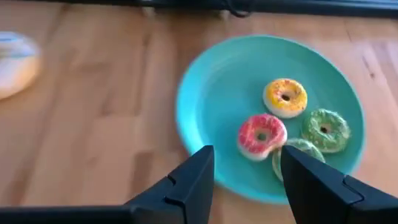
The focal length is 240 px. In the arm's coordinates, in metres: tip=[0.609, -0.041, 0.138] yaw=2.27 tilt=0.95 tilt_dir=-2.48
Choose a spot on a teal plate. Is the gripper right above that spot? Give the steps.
Teal plate: at (209, 106)
Going straight down, the gripper lands at: (232, 214)
Offset right in the image ≈ -0.026 m
Offset up in the image ≈ 0.106 m
Image right, in the arm's axes = (cos(yaw), sin(yaw)) = (cos(2.27), sin(2.27)) = (-0.644, 0.765)
Image up, in the arm's axes = (-sin(yaw), cos(yaw)) = (-0.765, -0.644)
Move = offset right × image right + offset up × image up = -0.026 × (-0.644, 0.765) + 0.106 × (-0.765, -0.644) = (-0.064, -0.088) m
New position = tip + move = (0.609, -0.041) + (-0.064, -0.088) = (0.545, -0.129) m
Distance to move = √((-0.064)² + (-0.088)²) = 0.109 m
Lined up (within 0.02 m)? 0.109 ≥ 0.02, so no
